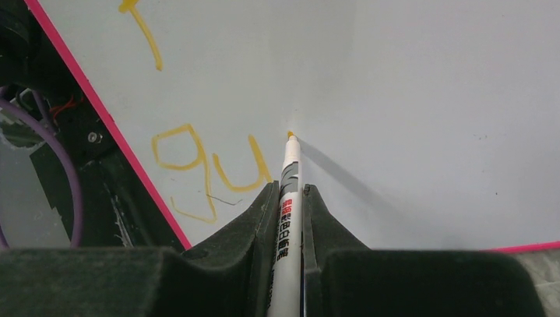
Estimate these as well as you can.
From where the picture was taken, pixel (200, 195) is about 0.221 m away.
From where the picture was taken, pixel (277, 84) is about 0.171 m away.
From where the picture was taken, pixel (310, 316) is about 0.058 m away.
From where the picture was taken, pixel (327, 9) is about 0.147 m away.
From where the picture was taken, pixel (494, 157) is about 0.183 m away.
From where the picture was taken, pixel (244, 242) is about 0.086 m away.
